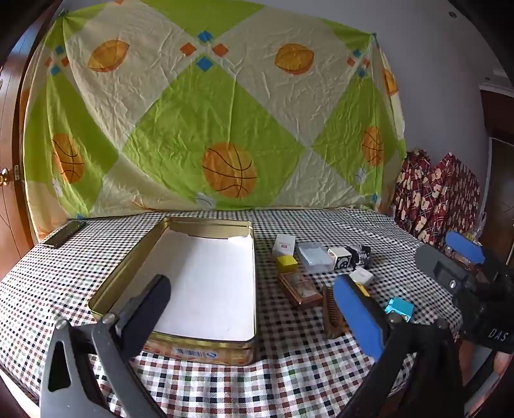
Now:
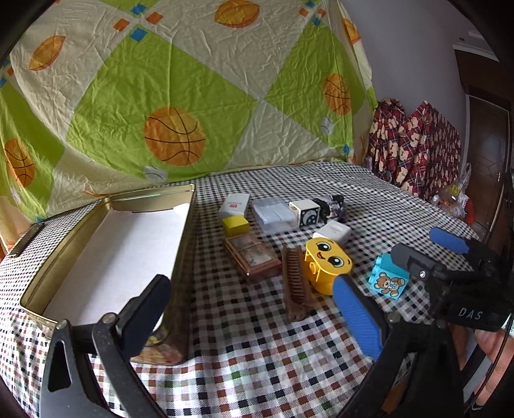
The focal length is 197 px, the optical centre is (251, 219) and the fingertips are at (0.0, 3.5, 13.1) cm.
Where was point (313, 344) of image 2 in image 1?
[342, 355]
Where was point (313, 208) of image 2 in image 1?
[346, 255]
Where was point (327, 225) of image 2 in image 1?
[356, 271]
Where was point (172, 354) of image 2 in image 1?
[247, 357]
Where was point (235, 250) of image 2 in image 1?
[289, 284]
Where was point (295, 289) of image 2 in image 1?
[332, 317]
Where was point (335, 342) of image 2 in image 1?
[356, 355]
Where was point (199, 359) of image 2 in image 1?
[265, 361]
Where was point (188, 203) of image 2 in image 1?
[244, 237]
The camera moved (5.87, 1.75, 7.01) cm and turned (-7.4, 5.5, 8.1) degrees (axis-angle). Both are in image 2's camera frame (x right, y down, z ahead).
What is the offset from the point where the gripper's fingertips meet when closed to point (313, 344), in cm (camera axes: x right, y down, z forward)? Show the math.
Match in image 1: (342, 355)
Lens distortion: too large to triangulate
Estimated depth ≈ 13.3 cm
Right of the camera ≈ 5.1 cm
Down from the camera ≈ 10.3 cm
From the fingertips = (right, down, depth) − fingertips = (5.1, 10.3, 13.3) − (0.0, 3.5, 13.1) = (5.1, 6.8, 0.2) cm
Would the fingertips close on that exact spot? no
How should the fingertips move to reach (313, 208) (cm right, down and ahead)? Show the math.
Match in image 1: (346, 255)
Lens distortion: too large to triangulate
Estimated depth ≈ 28.9 cm
Right of the camera ≈ 9.4 cm
Down from the camera ≈ -1.8 cm
From the fingertips = (right, down, depth) − fingertips = (9.4, -1.8, 28.9) − (0.0, 3.5, 13.1) = (9.4, -5.3, 15.8) cm
Would the fingertips close on that exact spot? no
